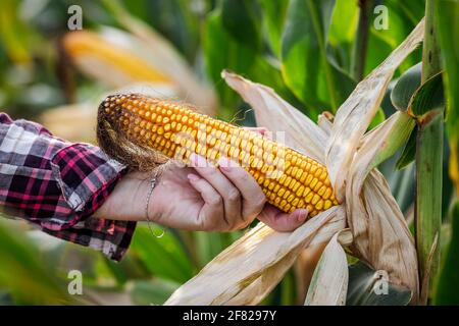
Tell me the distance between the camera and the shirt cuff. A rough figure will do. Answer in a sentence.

From the viewpoint of this photo, the shirt cuff is 1016 millimeters away.

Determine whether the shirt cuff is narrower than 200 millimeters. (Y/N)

Y

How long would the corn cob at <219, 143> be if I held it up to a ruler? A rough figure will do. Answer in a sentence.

Lengthwise, the corn cob at <219, 143> comes in at around 200 millimeters.

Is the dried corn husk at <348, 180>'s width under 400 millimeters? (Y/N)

Y

